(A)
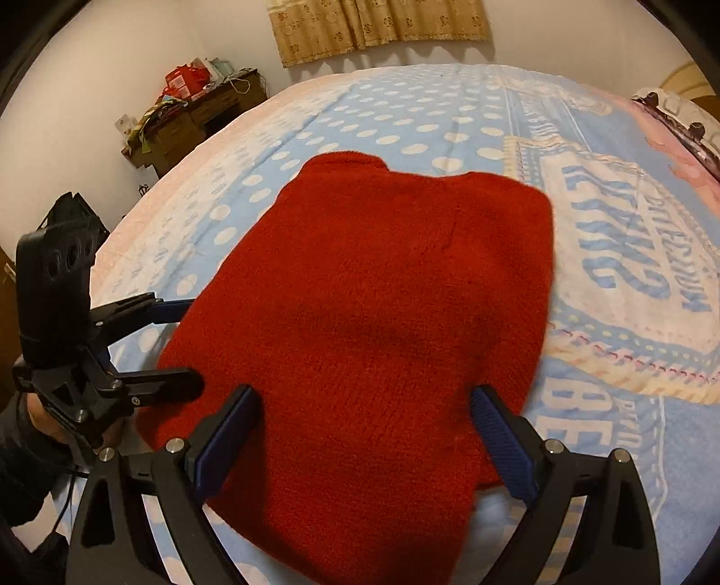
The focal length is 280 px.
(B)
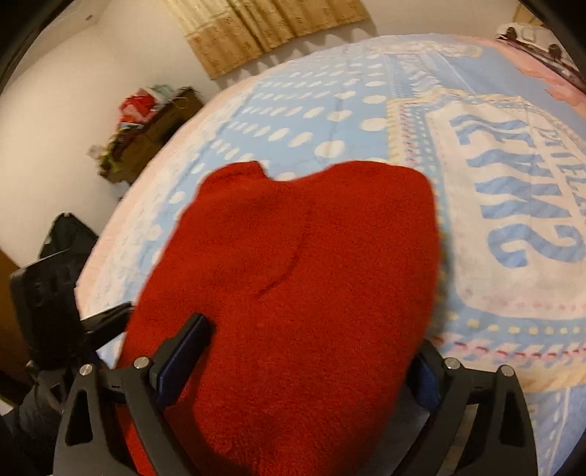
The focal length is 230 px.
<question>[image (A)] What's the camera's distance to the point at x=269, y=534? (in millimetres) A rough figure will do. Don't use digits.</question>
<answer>eighty-eight millimetres</answer>
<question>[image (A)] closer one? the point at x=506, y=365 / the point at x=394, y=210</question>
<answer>the point at x=506, y=365</answer>
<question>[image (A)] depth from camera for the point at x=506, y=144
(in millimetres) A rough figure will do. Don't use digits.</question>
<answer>two hundred sixty-four millimetres</answer>
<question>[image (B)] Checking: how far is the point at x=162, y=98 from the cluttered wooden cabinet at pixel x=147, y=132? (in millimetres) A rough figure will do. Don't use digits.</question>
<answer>six hundred ninety-four millimetres</answer>
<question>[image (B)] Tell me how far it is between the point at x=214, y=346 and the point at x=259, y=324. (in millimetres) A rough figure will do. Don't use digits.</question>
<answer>twenty-six millimetres</answer>
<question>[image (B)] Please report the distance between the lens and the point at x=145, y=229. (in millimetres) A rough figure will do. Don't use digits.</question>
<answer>three hundred twenty-two millimetres</answer>
